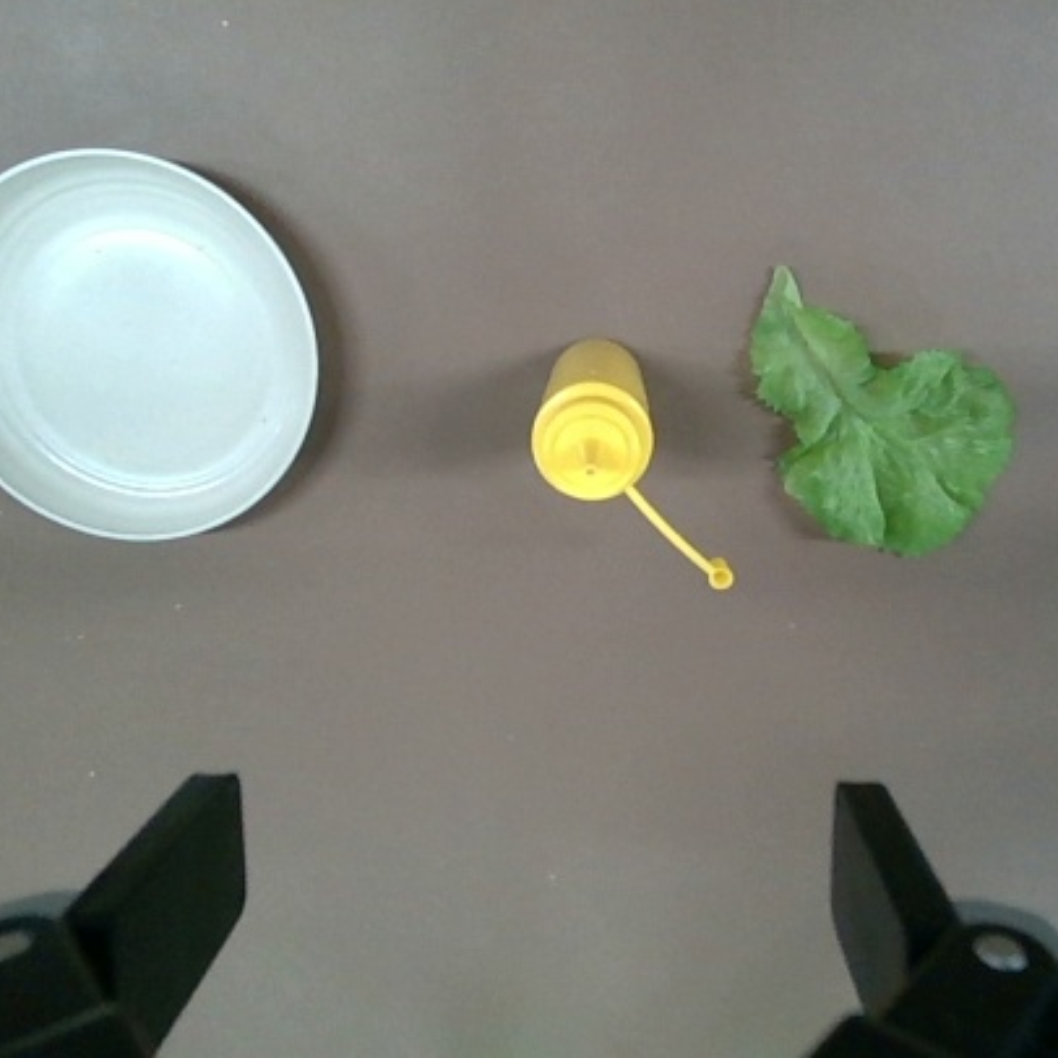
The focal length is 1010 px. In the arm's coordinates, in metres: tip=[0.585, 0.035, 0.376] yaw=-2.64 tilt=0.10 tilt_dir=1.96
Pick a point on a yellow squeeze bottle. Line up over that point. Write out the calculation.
Yellow squeeze bottle: pixel (592, 420)
Where the gripper would land: (585, 468)
Gap right in the picture ≈ 0.003 m
Gap up in the picture ≈ 0.018 m
Picture right, in the arm's axes = (cos(yaw), sin(yaw)) = (cos(-2.64), sin(-2.64)) = (-0.877, -0.481)
Picture up, in the arm's axes = (-sin(yaw), cos(yaw)) = (0.481, -0.877)
Move = gap right × picture right + gap up × picture up = 0.003 × (-0.877, -0.481) + 0.018 × (0.481, -0.877) = (0.006, -0.017) m
Target = tip + move = (0.585, 0.035) + (0.006, -0.017) = (0.591, 0.018) m
Length of the move = √(0.006² + (-0.017)²) = 0.018 m
Lined up before the move (within 0.02 m)? 0.018 < 0.02, so yes
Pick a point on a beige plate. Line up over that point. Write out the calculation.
Beige plate: pixel (118, 342)
Where the gripper would land: (585, 468)
Gap right in the picture ≈ -0.245 m
Gap up in the picture ≈ 0.033 m
Picture right, in the arm's axes = (cos(yaw), sin(yaw)) = (cos(-2.64), sin(-2.64)) = (-0.877, -0.481)
Picture up, in the arm's axes = (-sin(yaw), cos(yaw)) = (0.481, -0.877)
Move = gap right × picture right + gap up × picture up = -0.245 × (-0.877, -0.481) + 0.033 × (0.481, -0.877) = (0.231, 0.089) m
Target = tip + move = (0.585, 0.035) + (0.231, 0.089) = (0.816, 0.124) m
Length of the move = √(0.231² + 0.089²) = 0.248 m
Lined up before the move (within 0.02 m)? 0.248 ≥ 0.02, so no
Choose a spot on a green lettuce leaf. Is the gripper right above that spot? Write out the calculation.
Green lettuce leaf: pixel (889, 433)
Where the gripper would land: (585, 468)
Gap right in the picture ≈ 0.155 m
Gap up in the picture ≈ -0.019 m, after correcting for the viewing angle (in raw pixels, the point is above the landing spot)
Picture right, in the arm's axes = (cos(yaw), sin(yaw)) = (cos(-2.64), sin(-2.64)) = (-0.877, -0.481)
Picture up, in the arm's axes = (-sin(yaw), cos(yaw)) = (0.481, -0.877)
Move = gap right × picture right + gap up × picture up = 0.155 × (-0.877, -0.481) + (-0.019) × (0.481, -0.877) = (-0.145, -0.058) m
Target = tip + move = (0.585, 0.035) + (-0.145, -0.058) = (0.440, -0.023) m
Length of the move = √((-0.145)² + (-0.058)²) = 0.156 m
Lined up (within 0.02 m)? 0.156 ≥ 0.02, so no
